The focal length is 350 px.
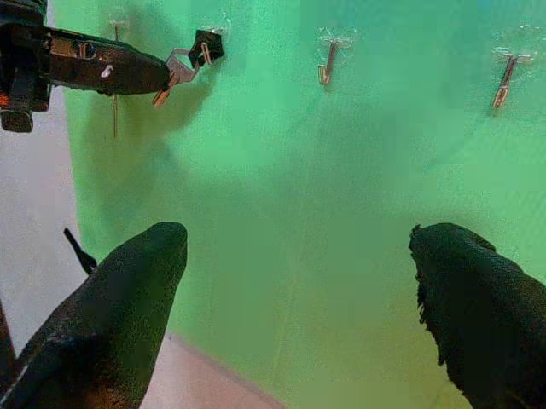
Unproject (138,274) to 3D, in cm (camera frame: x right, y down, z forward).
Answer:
(-2.8, 1.5, 7.1)

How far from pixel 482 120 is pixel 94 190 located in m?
0.344

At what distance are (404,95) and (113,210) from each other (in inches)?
11.41

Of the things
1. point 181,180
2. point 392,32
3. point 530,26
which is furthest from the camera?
point 181,180

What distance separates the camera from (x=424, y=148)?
0.180 metres

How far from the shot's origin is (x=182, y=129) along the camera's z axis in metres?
0.263

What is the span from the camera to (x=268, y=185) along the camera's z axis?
240mm

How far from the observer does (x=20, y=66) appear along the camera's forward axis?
0.189m

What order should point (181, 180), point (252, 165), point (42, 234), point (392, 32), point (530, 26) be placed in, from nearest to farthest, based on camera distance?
1. point (530, 26)
2. point (392, 32)
3. point (252, 165)
4. point (181, 180)
5. point (42, 234)

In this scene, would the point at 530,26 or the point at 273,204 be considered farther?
the point at 273,204

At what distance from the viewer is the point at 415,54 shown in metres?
0.170

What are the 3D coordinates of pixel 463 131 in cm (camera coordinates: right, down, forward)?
(9.4, -3.4, 16.9)

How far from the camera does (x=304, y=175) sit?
0.731 ft

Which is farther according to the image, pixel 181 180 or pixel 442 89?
pixel 181 180

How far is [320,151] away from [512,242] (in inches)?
4.40

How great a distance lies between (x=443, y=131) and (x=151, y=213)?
0.808ft

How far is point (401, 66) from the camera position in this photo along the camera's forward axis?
175 mm

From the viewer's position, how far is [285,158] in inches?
8.92

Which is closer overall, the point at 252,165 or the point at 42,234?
the point at 252,165

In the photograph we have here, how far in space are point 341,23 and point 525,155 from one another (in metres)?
0.112

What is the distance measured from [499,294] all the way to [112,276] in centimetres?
7.7

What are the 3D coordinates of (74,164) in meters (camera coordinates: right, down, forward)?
(-0.208, -0.038, 0.361)

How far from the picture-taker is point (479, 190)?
173mm
